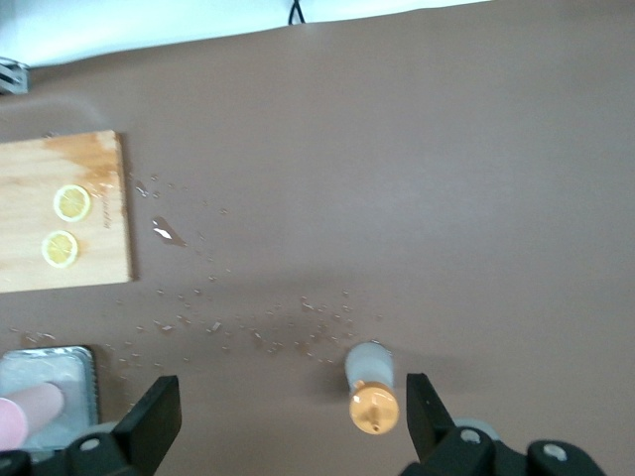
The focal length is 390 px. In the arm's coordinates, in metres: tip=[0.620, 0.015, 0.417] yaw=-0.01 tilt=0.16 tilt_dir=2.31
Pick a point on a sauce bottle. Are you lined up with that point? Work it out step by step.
Sauce bottle: at (373, 392)
Spot straight below the gripper: (341, 279)
Offset right in the image ≈ 0.042 m
Offset up in the image ≈ -0.113 m
Image right, in the arm's axes = (cos(yaw), sin(yaw)) = (cos(-0.01), sin(-0.01)) = (1.000, -0.010)
Image up, in the arm's axes = (-sin(yaw), cos(yaw)) = (0.010, 1.000)
Move = offset right × image right + offset up × image up = 0.042 × (1.000, -0.010) + (-0.113) × (0.010, 1.000) = (0.041, -0.113) m
New position = tip + move = (0.620, 0.015) + (0.041, -0.113) = (0.661, -0.098) m
Distance to move = √(0.041² + (-0.113)²) = 0.120 m
Lined up (within 0.02 m)? 0.120 ≥ 0.02, so no
